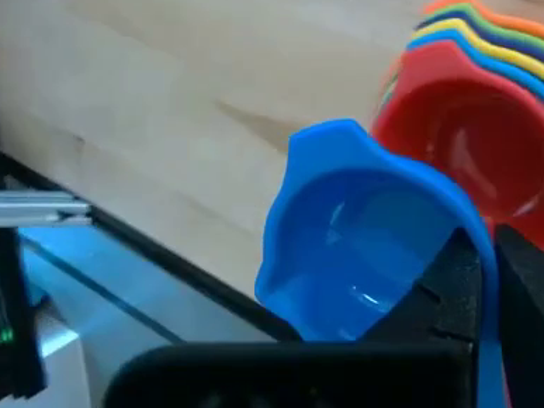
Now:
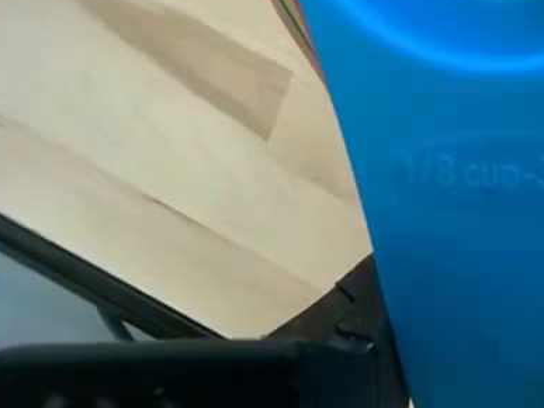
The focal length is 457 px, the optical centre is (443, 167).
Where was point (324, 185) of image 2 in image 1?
hidden
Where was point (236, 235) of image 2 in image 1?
hidden
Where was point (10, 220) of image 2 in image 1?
[220, 280]
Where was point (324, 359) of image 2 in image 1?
on the gripper
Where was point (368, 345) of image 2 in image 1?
on the gripper
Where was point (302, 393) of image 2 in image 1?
on the gripper
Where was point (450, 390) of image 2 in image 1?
out of view
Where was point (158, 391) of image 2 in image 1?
on the gripper
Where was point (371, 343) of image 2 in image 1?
on the gripper
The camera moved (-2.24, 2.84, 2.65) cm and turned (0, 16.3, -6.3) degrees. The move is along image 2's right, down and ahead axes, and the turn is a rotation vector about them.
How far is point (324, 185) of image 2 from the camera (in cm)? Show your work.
Match in image 1: hidden, so can't triangulate
Depth by eye ≈ 18.5 cm
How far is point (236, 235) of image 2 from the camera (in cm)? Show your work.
Match in image 1: hidden, so can't triangulate
Depth by eye ≈ 19.9 cm
